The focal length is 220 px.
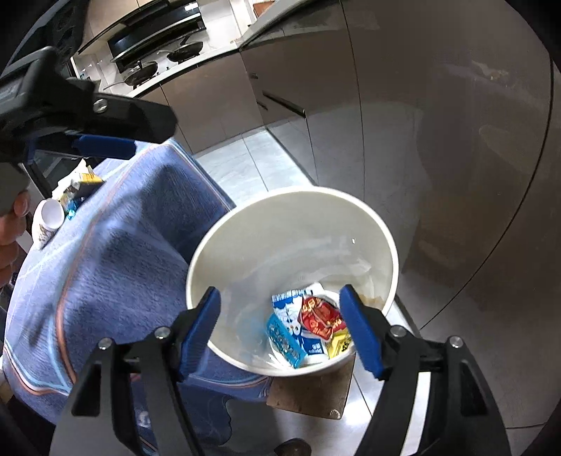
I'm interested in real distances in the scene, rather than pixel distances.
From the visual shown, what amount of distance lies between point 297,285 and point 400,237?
0.832 ft

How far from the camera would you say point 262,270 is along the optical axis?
304 mm

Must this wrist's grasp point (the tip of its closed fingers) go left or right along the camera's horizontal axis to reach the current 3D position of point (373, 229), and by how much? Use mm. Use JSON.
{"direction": "right", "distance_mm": 85}

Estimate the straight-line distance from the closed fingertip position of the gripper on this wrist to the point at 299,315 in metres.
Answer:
0.204

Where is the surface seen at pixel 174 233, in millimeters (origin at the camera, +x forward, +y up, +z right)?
(207, 0, -112)

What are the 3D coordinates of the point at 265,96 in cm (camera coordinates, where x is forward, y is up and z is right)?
(109.3, 80.7, -9.7)

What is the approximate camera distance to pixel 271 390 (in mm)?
306

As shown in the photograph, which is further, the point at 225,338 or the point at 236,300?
the point at 236,300

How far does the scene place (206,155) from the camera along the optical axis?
1600 millimetres

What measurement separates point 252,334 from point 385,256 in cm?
22.0

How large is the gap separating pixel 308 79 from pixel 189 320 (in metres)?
0.635

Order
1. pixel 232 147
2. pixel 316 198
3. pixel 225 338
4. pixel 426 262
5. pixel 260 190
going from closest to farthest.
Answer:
pixel 225 338 < pixel 316 198 < pixel 426 262 < pixel 260 190 < pixel 232 147

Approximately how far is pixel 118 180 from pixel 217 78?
5.034 feet

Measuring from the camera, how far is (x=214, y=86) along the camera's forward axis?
4.169 ft

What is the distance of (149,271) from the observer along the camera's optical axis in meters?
0.155

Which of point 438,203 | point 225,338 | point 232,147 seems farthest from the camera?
point 232,147

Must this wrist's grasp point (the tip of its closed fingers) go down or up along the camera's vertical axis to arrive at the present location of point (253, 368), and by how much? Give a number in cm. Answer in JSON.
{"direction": "down", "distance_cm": 5.9}

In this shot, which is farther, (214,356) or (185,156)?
(185,156)

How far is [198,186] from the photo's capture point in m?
0.243

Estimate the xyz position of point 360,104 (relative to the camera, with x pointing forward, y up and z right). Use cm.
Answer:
(34.7, 25.0, 15.3)

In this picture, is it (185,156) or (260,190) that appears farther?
(260,190)

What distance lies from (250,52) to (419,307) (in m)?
1.401

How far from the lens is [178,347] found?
0.231ft

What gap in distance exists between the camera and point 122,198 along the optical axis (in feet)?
0.486

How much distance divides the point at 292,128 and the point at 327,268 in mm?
787

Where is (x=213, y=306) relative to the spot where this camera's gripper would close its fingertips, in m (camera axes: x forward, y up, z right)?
(-0.025, -0.002, -0.037)

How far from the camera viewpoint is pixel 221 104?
1.389 m
